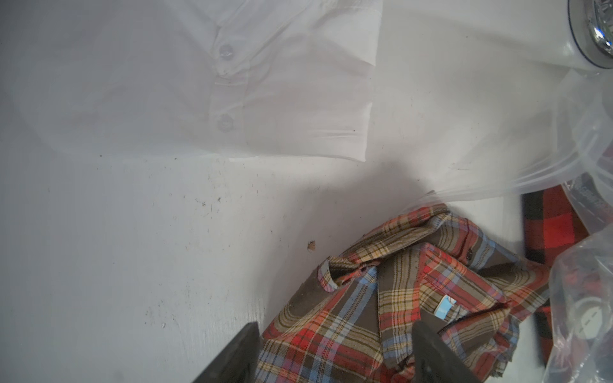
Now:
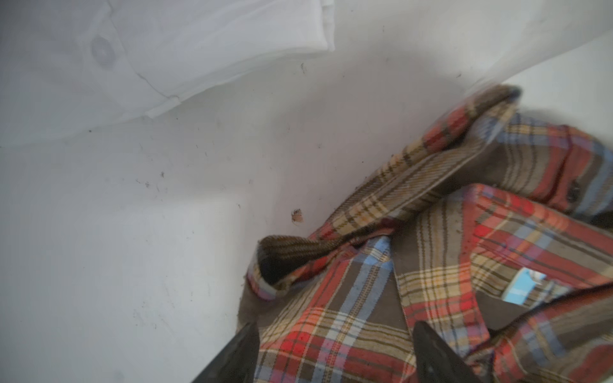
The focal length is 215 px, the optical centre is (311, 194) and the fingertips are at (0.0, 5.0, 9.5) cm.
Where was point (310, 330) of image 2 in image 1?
[315, 328]
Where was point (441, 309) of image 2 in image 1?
[400, 318]
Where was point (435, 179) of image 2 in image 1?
[413, 240]
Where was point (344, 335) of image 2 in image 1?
[337, 334]
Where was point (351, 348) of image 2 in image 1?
[339, 345]
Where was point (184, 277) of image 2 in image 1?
[208, 282]
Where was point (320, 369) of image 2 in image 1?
[317, 361]
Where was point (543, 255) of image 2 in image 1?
[455, 288]
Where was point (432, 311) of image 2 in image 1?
[395, 319]
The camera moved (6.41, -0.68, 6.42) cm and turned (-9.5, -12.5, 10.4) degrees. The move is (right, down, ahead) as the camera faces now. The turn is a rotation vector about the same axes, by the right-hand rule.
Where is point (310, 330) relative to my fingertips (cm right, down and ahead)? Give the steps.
Same point in image 1: (315, 328)
Lens distortion: small
Without the rotation = (315, 328) rotated by (9.5, 12.5, -10.4) degrees = (381, 280)
Shift in x = 381 − 310 = 71 px
Pixels from centre = 381 − 311 = 70 px
Depth = (focal length × move right − pixels from centre × move ahead) ÷ shift = (215 × 6.41 − 70 × 6.42) ÷ 71 = (1378.15 − 449.4) ÷ 71 = 928.75 ÷ 71 = 13.1 cm
Right of the camera ≈ -0.1 cm
Down from the camera ≈ 7.7 cm
From the fingertips = (right, down, depth) − fingertips = (-0.1, 7.7, 13.1) − (0.0, 5.0, 9.5) = (-0.1, 2.7, 3.6) cm
Would closing now pinch that exact spot? no
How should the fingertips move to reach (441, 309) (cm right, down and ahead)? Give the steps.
Same point in image 1: (400, 318)
Lens distortion: small
Without the rotation = (400, 318) rotated by (9.5, 12.5, -10.4) degrees = (472, 264)
Shift in y = 264 − 309 = -45 px
Pixels from centre = 264 − 194 = 70 px
Depth = (focal length × move down − pixels from centre × move ahead) ÷ shift = (215 × (-0.68) − 70 × 6.42) ÷ (-45) = (-146.2 − 449.4) ÷ (-45) = -595.6 ÷ (-45) = 13.2 cm
Right of the camera ≈ 8.0 cm
Down from the camera ≈ 6.6 cm
From the fingertips = (right, down, depth) − fingertips = (8.0, 6.6, 13.2) − (0.0, 5.0, 9.5) = (8.0, 1.6, 3.7) cm
Would closing now pinch that exact spot? no
